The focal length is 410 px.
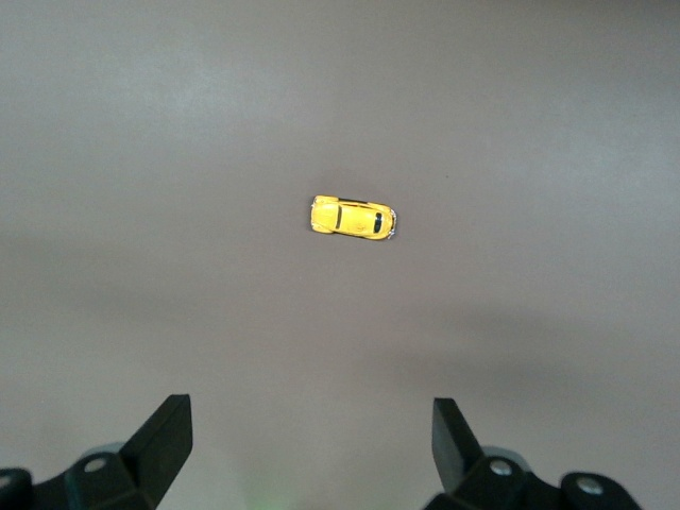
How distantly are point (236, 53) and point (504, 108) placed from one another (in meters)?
0.348

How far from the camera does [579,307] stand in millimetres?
561

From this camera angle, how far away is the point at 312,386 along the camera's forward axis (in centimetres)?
60.0

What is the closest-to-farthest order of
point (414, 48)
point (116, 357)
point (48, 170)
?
1. point (414, 48)
2. point (48, 170)
3. point (116, 357)

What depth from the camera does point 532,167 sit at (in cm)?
53.2

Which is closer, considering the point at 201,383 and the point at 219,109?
the point at 219,109

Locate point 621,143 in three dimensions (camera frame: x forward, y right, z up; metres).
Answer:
(0.521, 0.356, 0.144)

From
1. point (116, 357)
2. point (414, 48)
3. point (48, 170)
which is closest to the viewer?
point (414, 48)

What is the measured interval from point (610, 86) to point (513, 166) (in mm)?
150

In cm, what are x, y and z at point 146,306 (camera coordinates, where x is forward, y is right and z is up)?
(58.8, -28.2, -7.2)

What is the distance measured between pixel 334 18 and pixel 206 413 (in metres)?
0.577

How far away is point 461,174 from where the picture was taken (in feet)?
1.764

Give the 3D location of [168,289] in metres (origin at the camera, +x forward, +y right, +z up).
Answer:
(0.582, -0.247, -0.047)

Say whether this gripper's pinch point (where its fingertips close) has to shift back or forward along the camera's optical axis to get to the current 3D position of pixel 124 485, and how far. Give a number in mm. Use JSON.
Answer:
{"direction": "back", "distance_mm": 60}

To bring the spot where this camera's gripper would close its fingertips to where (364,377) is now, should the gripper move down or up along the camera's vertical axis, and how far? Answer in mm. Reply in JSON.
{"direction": "down", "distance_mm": 115}

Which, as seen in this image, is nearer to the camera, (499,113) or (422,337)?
(499,113)

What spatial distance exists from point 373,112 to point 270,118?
5.28 inches

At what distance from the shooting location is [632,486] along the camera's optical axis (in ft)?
1.977

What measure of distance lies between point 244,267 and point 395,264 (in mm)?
208

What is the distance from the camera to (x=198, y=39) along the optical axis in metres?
0.520

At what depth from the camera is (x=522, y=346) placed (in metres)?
0.574

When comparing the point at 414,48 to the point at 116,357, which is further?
the point at 116,357

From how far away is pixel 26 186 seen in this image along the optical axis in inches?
22.14

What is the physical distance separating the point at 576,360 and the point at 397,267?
0.286m

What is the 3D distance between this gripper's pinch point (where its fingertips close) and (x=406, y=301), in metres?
0.420

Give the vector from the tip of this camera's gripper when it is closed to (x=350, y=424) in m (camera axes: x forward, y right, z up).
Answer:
(0.444, 0.022, -0.189)

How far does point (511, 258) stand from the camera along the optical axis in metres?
0.554
